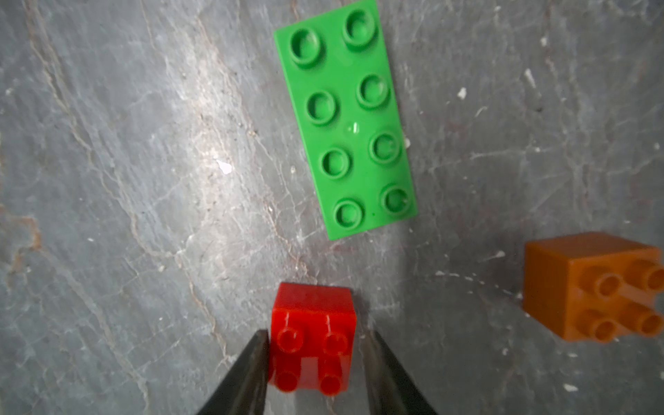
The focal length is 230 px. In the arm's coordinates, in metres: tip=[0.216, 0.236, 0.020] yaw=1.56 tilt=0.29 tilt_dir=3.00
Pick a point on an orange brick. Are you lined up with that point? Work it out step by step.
Orange brick: at (593, 280)
Spot straight below the gripper: (321, 340)
Gap right in the picture ≈ 0.096 m
Gap up in the picture ≈ 0.029 m
Picture right, in the arm's axes = (cos(yaw), sin(yaw)) = (cos(1.56), sin(1.56)) = (0.011, 1.000)
Picture up, in the arm's axes = (-sin(yaw), cos(yaw)) = (-1.000, 0.011)
Move = gap right · picture right + gap up · picture up = 0.096 · (0.011, 1.000) + 0.029 · (-1.000, 0.011) = (-0.028, 0.096) m
New position = tip + move = (0.216, 0.236) + (-0.028, 0.096) = (0.188, 0.332) m
Length of the move = √((-0.028)² + 0.096²) = 0.100 m
Lined up (within 0.02 m)? 0.100 ≥ 0.02, so no
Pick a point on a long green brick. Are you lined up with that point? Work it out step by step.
Long green brick: at (333, 52)
Spot straight below the gripper: (321, 340)
Gap right in the picture ≈ 0.003 m
Gap up in the picture ≈ 0.098 m
Picture right, in the arm's axes = (cos(yaw), sin(yaw)) = (cos(1.56), sin(1.56)) = (0.011, 1.000)
Picture up, in the arm's axes = (-sin(yaw), cos(yaw)) = (-1.000, 0.011)
Move = gap right · picture right + gap up · picture up = 0.003 · (0.011, 1.000) + 0.098 · (-1.000, 0.011) = (-0.098, 0.004) m
New position = tip + move = (0.216, 0.236) + (-0.098, 0.004) = (0.118, 0.240) m
Length of the move = √((-0.098)² + 0.004²) = 0.098 m
Lined up (within 0.02 m)? 0.098 ≥ 0.02, so no
